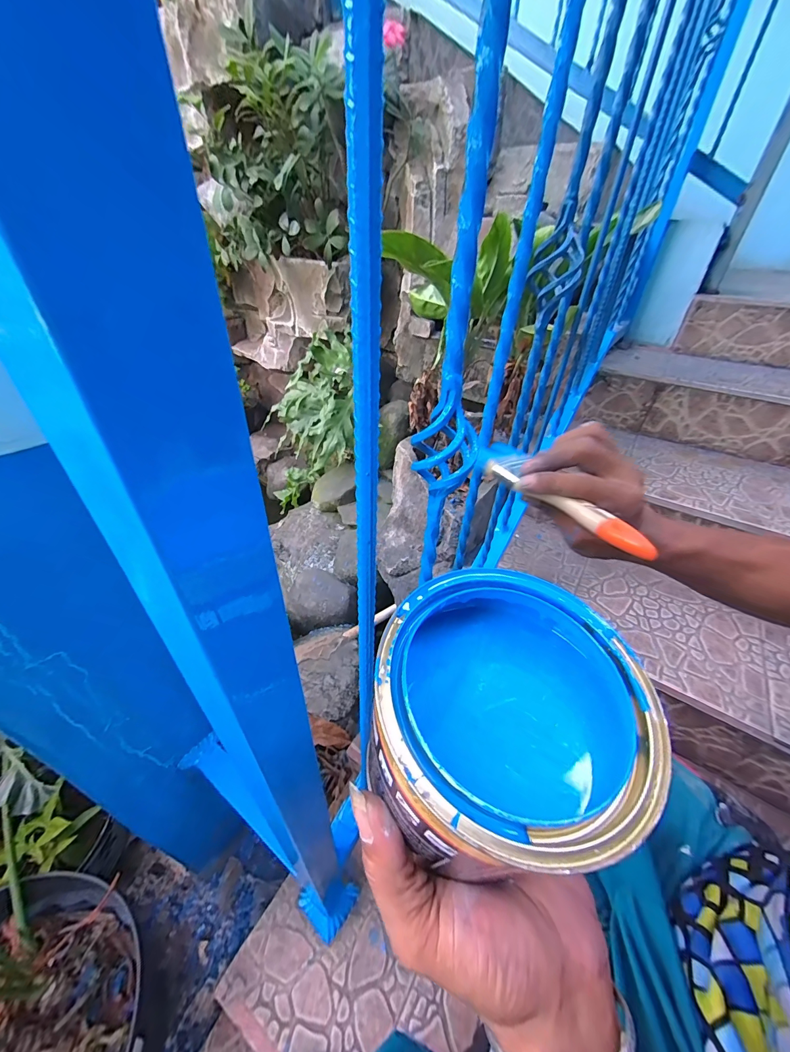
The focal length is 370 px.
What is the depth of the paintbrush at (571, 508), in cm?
31.8
